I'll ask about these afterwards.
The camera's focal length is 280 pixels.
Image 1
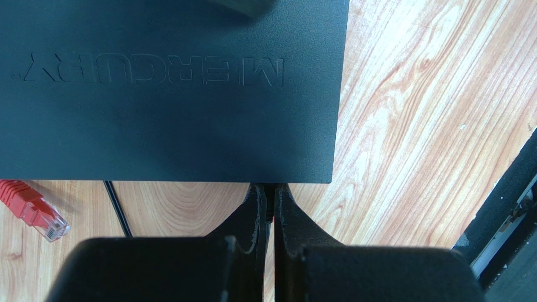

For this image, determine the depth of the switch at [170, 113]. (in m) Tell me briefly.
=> 0.11 metres or so.
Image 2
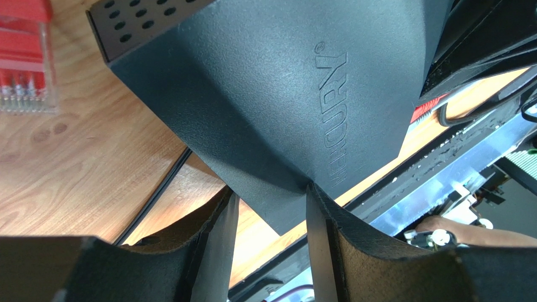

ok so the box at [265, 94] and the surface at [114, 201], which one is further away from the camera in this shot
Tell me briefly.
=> The surface at [114, 201], by depth.
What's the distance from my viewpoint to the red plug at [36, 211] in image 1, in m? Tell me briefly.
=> Around 0.14 metres.
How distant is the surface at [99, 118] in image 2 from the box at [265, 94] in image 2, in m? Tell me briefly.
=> Around 0.05 metres.
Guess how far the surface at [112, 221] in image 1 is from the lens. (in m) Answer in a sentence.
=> The surface at [112, 221] in image 1 sits about 0.16 metres away.
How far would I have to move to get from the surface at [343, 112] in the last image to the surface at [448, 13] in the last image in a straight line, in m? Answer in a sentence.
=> I get 0.05 metres.
